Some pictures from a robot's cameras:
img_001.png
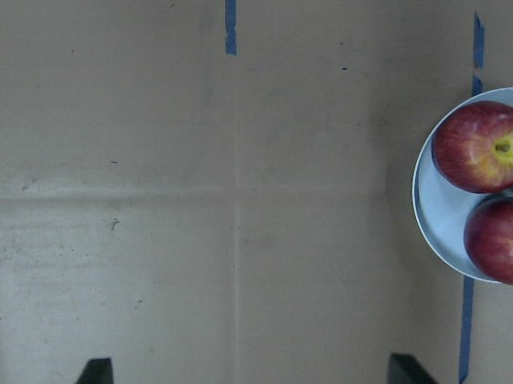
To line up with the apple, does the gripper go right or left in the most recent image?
Right
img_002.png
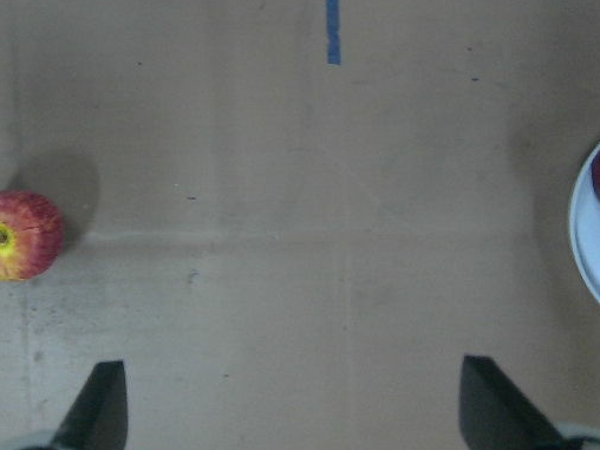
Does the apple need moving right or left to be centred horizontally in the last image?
Right
